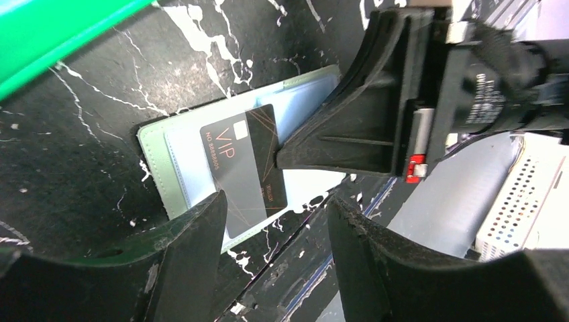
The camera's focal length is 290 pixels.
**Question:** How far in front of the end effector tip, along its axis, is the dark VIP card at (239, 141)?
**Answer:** 0.051 m

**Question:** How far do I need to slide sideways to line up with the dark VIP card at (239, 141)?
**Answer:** 0.023 m left

